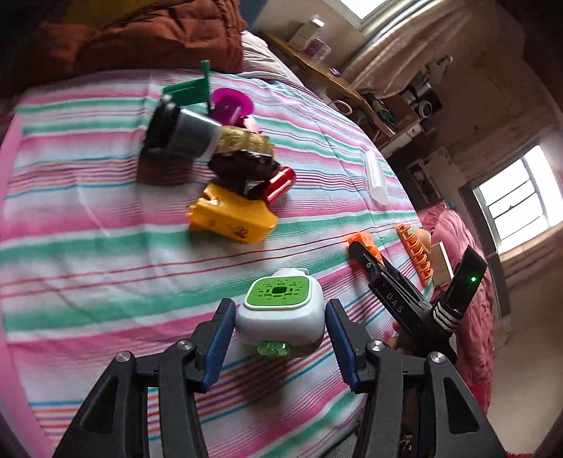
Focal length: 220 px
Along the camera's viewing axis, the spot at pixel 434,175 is 2.036 m out.
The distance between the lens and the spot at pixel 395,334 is 0.245 m.
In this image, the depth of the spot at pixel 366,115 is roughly 1.352 m.
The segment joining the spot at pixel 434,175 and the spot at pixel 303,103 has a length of 2.517 m.
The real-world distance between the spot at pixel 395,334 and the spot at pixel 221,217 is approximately 0.261 m.
